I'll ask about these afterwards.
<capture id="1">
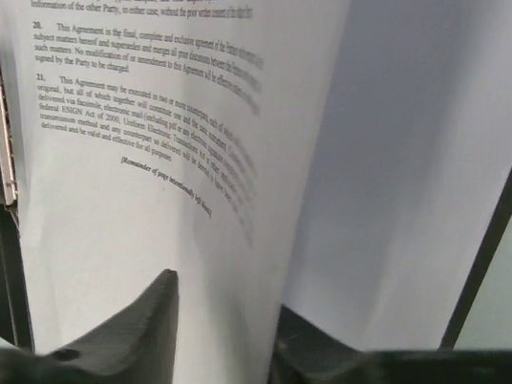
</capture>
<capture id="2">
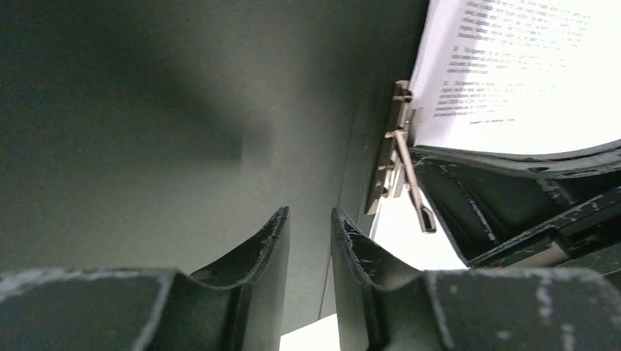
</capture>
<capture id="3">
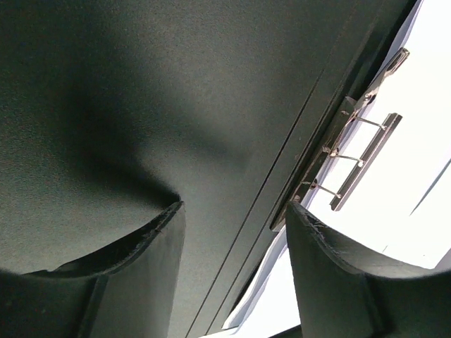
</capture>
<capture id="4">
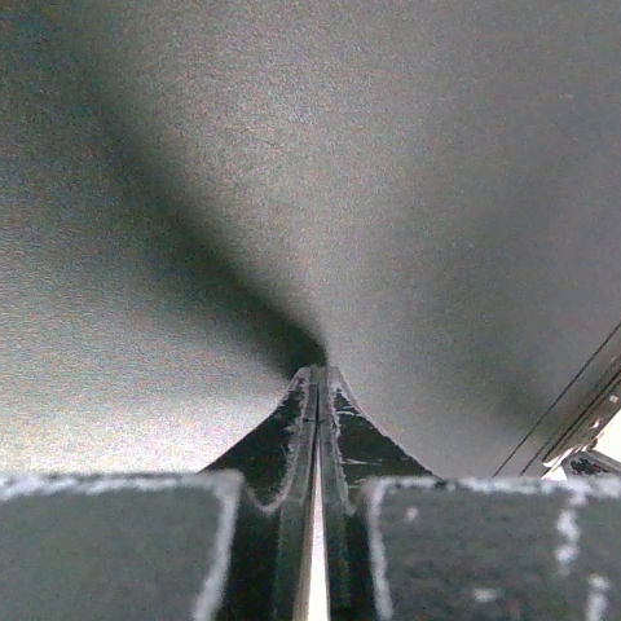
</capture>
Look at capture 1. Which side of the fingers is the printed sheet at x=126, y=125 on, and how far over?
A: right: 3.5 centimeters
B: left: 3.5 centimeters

B

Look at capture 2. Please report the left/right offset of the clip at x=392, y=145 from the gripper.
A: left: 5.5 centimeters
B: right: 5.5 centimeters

B

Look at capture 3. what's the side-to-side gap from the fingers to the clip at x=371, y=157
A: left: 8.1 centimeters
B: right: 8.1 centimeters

B

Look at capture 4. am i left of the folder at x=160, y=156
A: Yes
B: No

B

